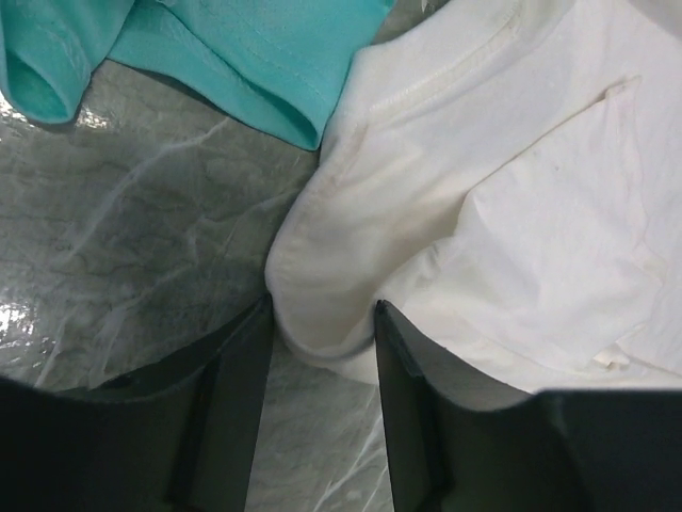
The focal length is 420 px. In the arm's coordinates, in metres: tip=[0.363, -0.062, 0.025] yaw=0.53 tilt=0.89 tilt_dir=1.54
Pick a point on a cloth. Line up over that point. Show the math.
Cloth: at (271, 61)
Where the gripper would land: (306, 300)
Offset right in the image ≈ -0.016 m
Offset up in the image ≈ 0.082 m
Image right, in the arm's axes = (cos(yaw), sin(yaw)) = (cos(0.53), sin(0.53)) = (0.863, 0.506)
Image up, in the arm's axes = (-sin(yaw), cos(yaw)) = (-0.506, 0.863)
Move = offset right · image right + offset up · image up = -0.016 · (0.863, 0.506) + 0.082 · (-0.506, 0.863) = (-0.055, 0.063) m
Target = tip + move = (0.363, -0.062) + (-0.055, 0.063) = (0.308, 0.001) m
Length of the move = √((-0.055)² + 0.063²) = 0.084 m
Lined up to begin with (within 0.02 m)? 0.084 ≥ 0.02, so no
